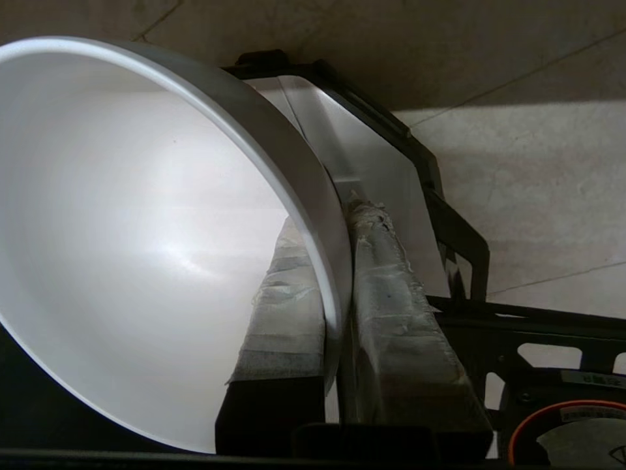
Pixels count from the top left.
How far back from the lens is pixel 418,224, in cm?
I'd say 46.7 centimetres.
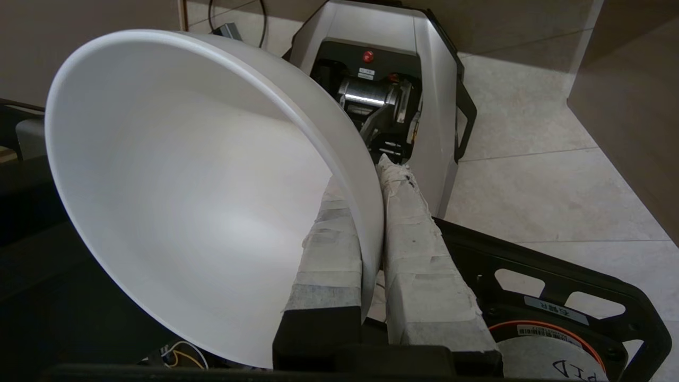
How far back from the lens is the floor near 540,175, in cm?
I'd say 106.6 centimetres.
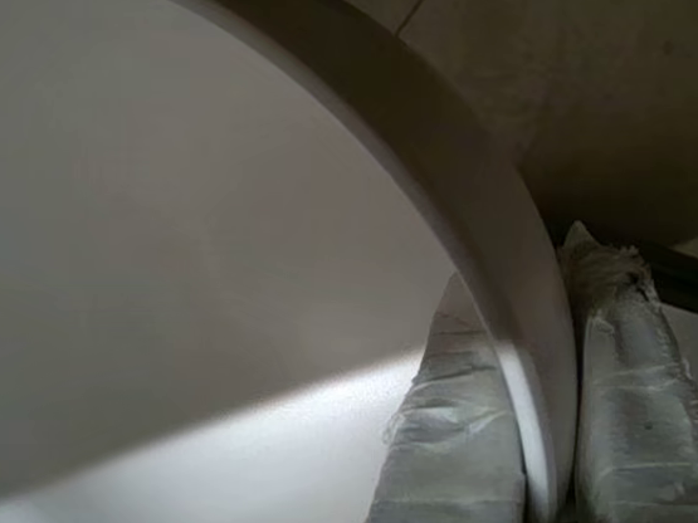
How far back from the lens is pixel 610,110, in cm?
I'd say 62.2 centimetres.
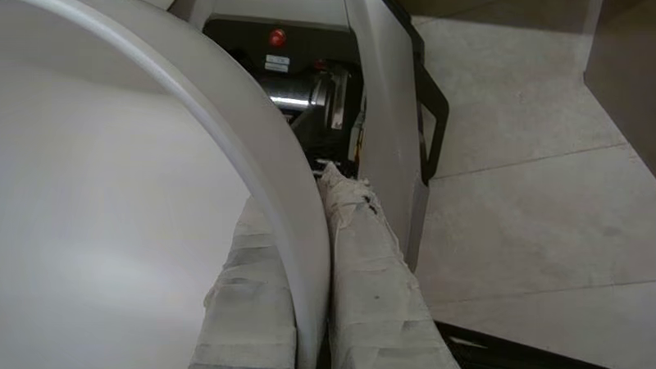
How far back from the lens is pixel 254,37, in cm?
I'd say 89.4 centimetres.
